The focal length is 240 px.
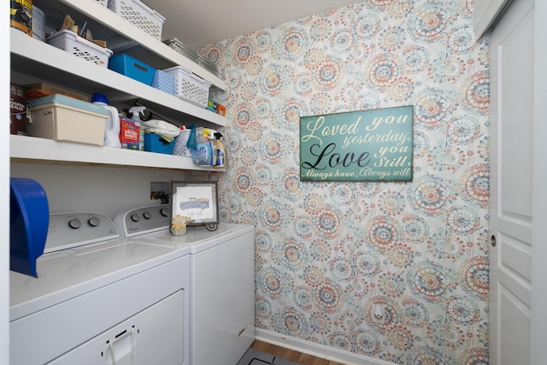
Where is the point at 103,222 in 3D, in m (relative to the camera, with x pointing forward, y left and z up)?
(1.47, 1.02, -0.24)

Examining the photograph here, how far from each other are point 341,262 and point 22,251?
165 cm

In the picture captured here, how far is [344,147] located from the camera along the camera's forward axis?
5.68 feet

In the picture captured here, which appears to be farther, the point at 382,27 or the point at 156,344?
the point at 382,27

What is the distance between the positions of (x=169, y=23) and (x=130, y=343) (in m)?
2.11

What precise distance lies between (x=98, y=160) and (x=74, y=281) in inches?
22.6

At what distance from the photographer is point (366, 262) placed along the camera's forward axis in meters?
1.68

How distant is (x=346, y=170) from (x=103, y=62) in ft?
5.12

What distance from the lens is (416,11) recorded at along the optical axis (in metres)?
1.55

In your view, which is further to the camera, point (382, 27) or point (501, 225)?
point (382, 27)

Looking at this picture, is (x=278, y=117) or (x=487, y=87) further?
(x=278, y=117)

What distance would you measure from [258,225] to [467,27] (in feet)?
6.28

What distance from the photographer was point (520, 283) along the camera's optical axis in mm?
1103

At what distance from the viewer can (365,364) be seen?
170cm

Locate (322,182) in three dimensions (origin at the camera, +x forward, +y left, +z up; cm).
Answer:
(181, -36, 0)

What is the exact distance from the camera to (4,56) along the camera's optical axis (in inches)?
16.8

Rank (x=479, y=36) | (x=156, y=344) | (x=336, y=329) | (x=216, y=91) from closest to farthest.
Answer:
1. (x=156, y=344)
2. (x=479, y=36)
3. (x=336, y=329)
4. (x=216, y=91)

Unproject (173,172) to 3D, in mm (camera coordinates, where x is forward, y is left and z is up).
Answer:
(2216, 908, 91)

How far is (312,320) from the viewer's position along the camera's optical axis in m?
1.85

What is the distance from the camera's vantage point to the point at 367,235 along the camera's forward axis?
66.1 inches

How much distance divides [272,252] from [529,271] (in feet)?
4.82

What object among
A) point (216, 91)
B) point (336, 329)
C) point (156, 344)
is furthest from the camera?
point (216, 91)

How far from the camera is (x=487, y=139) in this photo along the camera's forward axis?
1.42m
